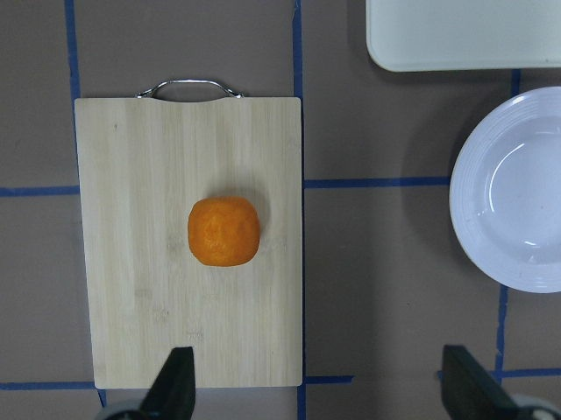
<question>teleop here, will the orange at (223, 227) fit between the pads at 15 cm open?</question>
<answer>Yes</answer>
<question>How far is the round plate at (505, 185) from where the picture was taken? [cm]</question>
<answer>40.5 cm from the camera.</answer>
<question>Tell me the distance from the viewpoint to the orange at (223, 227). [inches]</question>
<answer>About 14.0 in.</answer>
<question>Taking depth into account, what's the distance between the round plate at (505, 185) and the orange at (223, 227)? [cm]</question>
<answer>Close to 28.1 cm.</answer>
